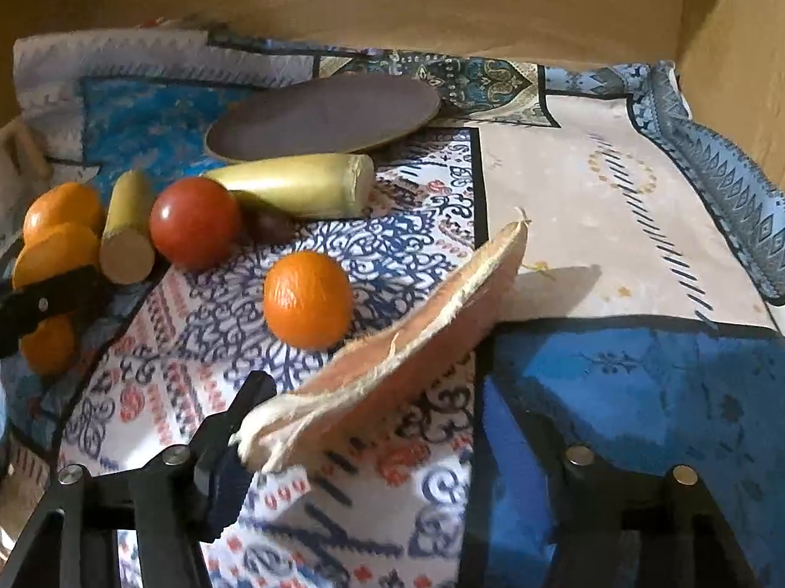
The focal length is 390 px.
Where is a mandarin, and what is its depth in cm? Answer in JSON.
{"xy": [305, 292], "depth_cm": 12.9}
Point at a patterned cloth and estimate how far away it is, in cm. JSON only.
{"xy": [675, 290], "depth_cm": 13.3}
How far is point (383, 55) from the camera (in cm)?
35.7
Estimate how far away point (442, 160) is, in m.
0.241
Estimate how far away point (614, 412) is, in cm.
10.2
